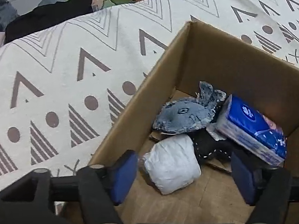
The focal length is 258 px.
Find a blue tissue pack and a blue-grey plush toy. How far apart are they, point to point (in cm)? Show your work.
Blue tissue pack: at (252, 128), depth ≈ 22.3 cm
Blue-grey plush toy: at (184, 115), depth ≈ 22.7 cm
Difference in the image plane ≈ 6.2 cm
Depth difference = 22.7 - 22.3 = 0.4 cm
Straight-line distance = sqrt(difference in the image plane^2 + depth difference^2) = sqrt(6.2^2 + 0.4^2) = 6.2 cm
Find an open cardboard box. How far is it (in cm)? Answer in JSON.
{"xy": [260, 74], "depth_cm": 22.9}
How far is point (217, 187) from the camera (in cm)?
22.6
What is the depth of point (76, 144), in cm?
23.2
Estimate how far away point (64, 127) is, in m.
0.237
